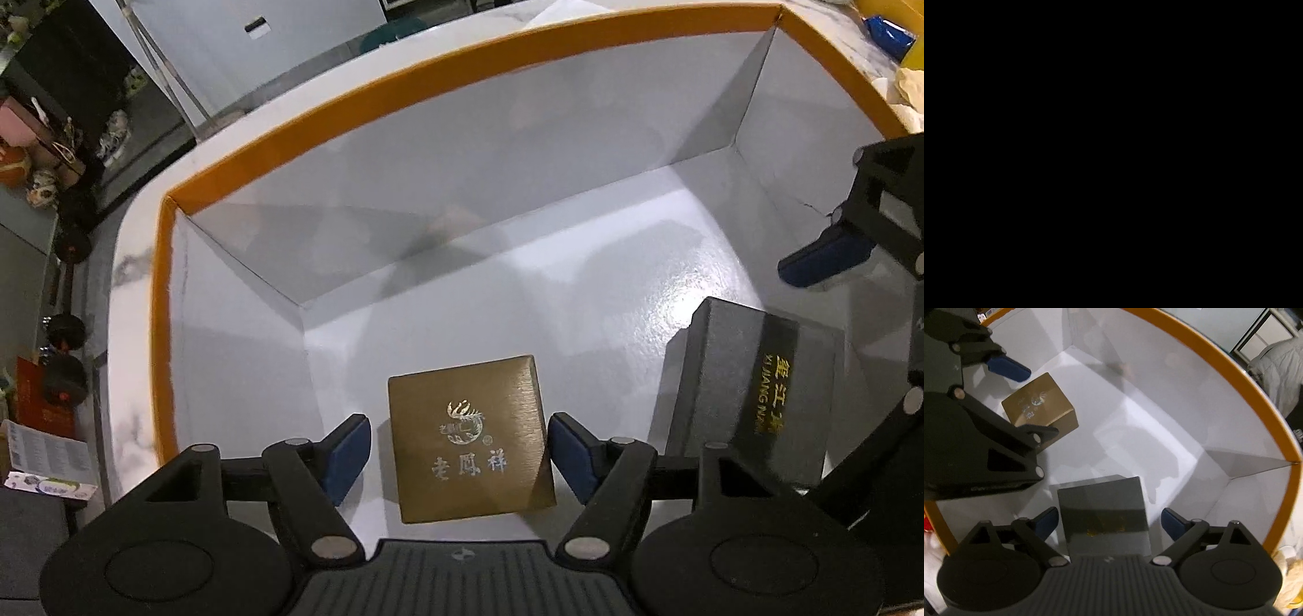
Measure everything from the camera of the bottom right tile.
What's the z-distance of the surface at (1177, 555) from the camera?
6.1 cm
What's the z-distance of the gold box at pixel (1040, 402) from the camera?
15.5 cm
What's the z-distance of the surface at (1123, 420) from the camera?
20.1 cm
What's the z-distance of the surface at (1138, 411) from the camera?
20.4 cm
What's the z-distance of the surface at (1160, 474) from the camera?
18.8 cm
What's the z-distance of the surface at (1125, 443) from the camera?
19.4 cm
